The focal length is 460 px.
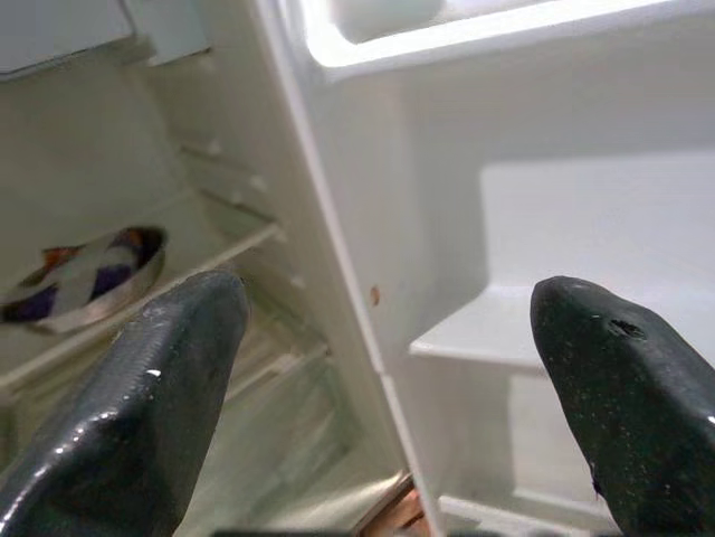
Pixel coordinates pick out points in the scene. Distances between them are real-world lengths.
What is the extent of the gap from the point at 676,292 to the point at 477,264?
5.33 inches

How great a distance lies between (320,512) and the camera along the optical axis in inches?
25.44

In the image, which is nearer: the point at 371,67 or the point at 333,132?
the point at 371,67

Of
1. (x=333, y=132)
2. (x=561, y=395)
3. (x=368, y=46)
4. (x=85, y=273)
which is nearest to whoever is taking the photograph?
(x=561, y=395)

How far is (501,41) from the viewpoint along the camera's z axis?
0.639 feet

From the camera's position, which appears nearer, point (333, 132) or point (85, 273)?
point (333, 132)

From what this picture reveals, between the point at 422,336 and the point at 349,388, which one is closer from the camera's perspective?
the point at 422,336

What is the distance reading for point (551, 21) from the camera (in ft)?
0.60

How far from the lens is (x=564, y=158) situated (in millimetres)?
285

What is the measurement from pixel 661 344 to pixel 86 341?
486 millimetres

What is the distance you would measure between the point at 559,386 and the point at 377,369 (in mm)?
276

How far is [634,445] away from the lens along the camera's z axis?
0.07 m

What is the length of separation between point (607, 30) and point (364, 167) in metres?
0.15

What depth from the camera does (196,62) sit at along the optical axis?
0.43 metres

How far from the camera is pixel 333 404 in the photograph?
2.147ft

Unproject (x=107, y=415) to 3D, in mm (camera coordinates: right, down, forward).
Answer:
(-31, 19, 56)

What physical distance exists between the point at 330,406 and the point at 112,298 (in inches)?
13.64

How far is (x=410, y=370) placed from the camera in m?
0.38

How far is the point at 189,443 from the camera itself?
2.80 inches

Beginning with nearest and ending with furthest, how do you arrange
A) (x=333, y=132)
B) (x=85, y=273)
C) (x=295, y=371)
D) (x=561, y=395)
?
1. (x=561, y=395)
2. (x=333, y=132)
3. (x=85, y=273)
4. (x=295, y=371)

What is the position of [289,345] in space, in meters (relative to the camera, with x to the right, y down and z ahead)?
(-0.090, 0.103, 0.589)

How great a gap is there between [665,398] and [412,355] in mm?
311

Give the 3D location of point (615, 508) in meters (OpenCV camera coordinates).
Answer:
(0.041, 0.039, 0.073)
